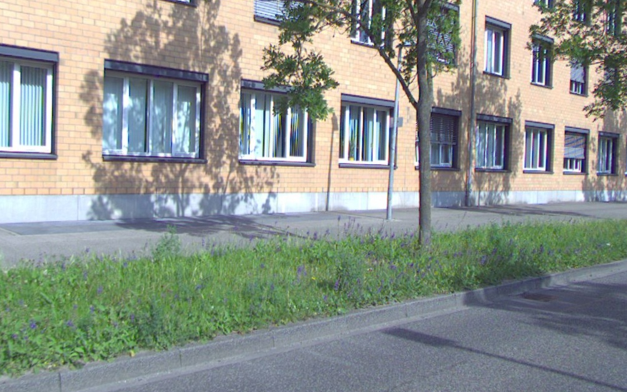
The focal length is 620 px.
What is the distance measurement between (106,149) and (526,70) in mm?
18489

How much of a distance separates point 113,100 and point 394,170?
9624mm

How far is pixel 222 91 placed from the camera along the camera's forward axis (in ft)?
48.7

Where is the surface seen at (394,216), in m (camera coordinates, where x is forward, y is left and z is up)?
(16.60, -2.09, -0.49)

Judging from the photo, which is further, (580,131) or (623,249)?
(580,131)

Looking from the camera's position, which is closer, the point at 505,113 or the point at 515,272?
the point at 515,272

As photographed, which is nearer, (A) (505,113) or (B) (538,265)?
(B) (538,265)

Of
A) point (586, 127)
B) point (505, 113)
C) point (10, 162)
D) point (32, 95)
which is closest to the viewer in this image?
point (10, 162)

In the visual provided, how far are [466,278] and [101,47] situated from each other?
28.4 ft

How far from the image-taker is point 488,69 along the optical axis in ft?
77.7

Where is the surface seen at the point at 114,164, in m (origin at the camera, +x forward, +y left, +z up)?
(12.87, 4.26, 0.64)

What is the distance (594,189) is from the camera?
102ft

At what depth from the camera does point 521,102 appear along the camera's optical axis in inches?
1009

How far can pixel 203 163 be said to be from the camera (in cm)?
1456

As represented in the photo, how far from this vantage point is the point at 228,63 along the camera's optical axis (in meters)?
15.0

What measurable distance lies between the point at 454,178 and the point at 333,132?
21.2 ft

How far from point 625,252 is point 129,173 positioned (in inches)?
383

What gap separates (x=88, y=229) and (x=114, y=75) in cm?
387

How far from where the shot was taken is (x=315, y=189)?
57.2ft

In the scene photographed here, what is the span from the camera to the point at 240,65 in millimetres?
15192

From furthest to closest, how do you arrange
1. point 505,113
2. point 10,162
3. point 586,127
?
point 586,127 > point 505,113 > point 10,162

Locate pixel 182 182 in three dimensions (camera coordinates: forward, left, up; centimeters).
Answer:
(1414, 304, 31)

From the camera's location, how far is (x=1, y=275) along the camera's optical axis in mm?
6031
